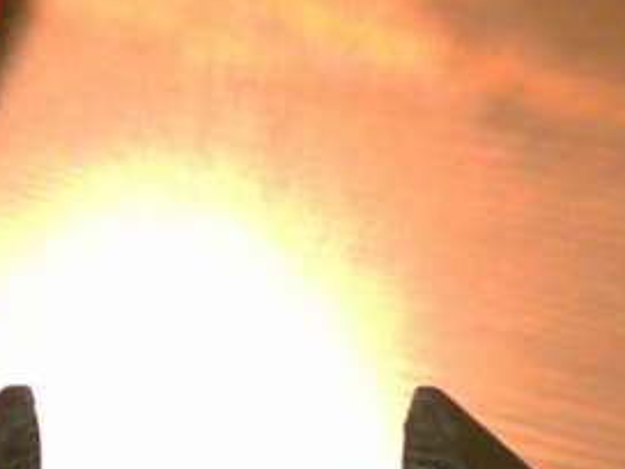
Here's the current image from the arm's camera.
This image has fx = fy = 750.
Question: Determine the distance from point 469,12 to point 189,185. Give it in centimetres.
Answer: 10.4 cm.

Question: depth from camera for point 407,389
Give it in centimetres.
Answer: 24.7 cm.

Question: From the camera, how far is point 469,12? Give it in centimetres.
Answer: 23.1 cm.

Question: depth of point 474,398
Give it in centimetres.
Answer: 24.6 cm.

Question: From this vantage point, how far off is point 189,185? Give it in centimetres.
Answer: 24.5 cm.

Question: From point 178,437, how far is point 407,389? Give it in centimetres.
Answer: 7.9 cm.

